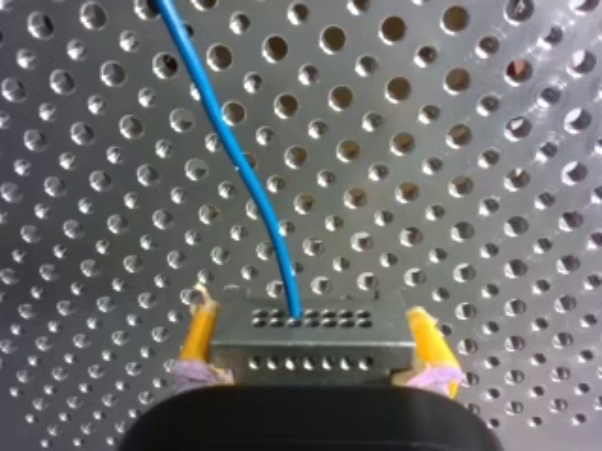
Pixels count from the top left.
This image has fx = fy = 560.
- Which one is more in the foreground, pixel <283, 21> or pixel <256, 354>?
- Pixel <256, 354>
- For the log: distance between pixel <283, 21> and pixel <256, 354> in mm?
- 120 millimetres
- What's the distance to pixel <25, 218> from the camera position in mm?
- 242 millimetres
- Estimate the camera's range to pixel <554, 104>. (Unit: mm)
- 198 millimetres
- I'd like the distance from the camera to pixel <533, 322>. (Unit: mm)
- 246 millimetres
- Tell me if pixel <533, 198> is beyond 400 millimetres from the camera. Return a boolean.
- False
